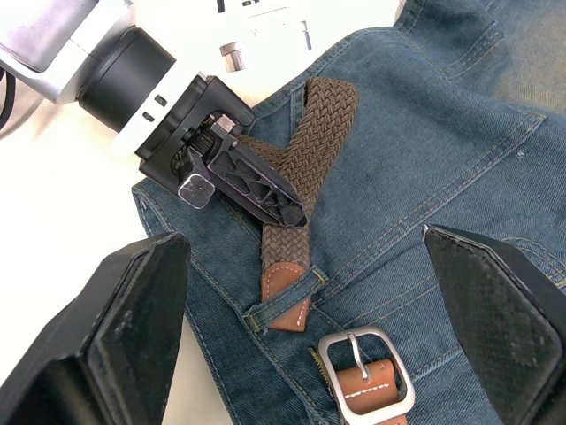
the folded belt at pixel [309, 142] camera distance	21 cm
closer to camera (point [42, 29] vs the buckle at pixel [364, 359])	point [42, 29]
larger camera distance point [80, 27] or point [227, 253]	point [227, 253]
